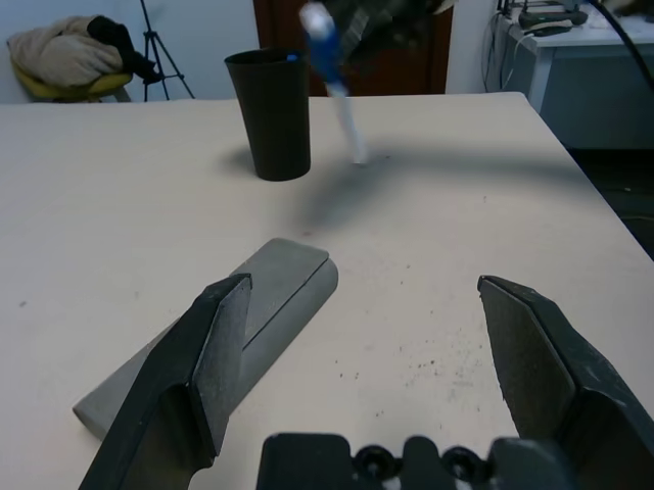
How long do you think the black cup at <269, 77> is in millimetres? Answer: Maybe 132 mm.
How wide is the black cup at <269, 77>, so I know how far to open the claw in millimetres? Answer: Looks like 63 mm.
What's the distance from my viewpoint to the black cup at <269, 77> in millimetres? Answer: I'd estimate 342 mm.
